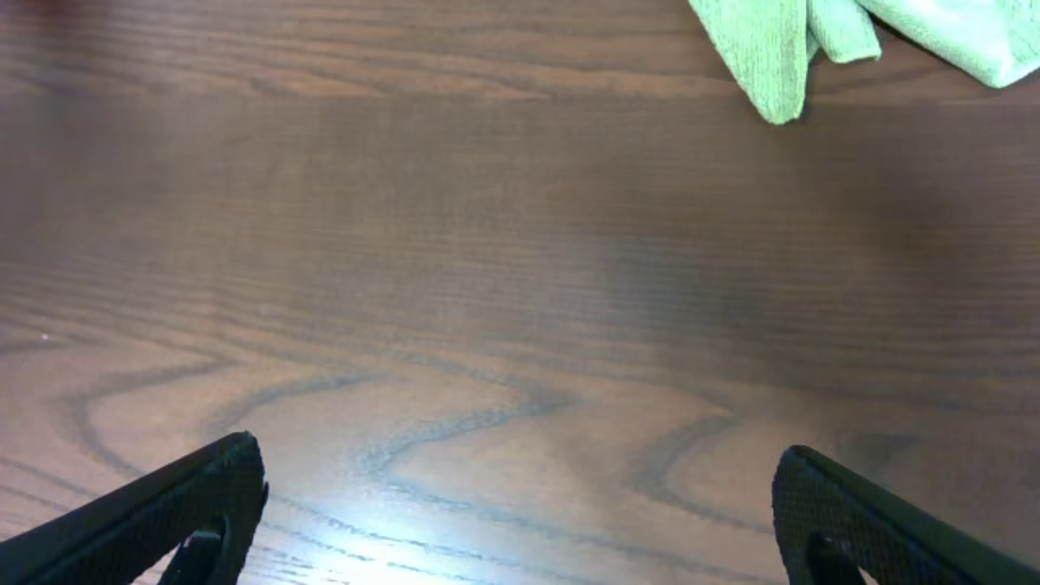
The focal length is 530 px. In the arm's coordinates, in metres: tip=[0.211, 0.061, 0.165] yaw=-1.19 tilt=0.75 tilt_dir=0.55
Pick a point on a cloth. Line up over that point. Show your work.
Cloth: at (980, 33)
Where the gripper would land: (572, 469)
Error right in the image ≈ 0.219 m
Error up in the image ≈ 0.218 m
Image right, in the arm's axes = (cos(yaw), sin(yaw)) = (cos(-1.19), sin(-1.19)) = (0.372, -0.928)
Image up, in the arm's axes = (-sin(yaw), cos(yaw)) = (0.928, 0.372)
Move = error right × image right + error up × image up = 0.219 × (0.372, -0.928) + 0.218 × (0.928, 0.372) = (0.284, -0.122) m
Target = tip + move = (0.211, 0.061) + (0.284, -0.122) = (0.495, -0.061) m
Distance to move = √(0.284² + (-0.122)²) = 0.309 m
Lined up to begin with (within 0.02 m)? 0.309 ≥ 0.02, so no
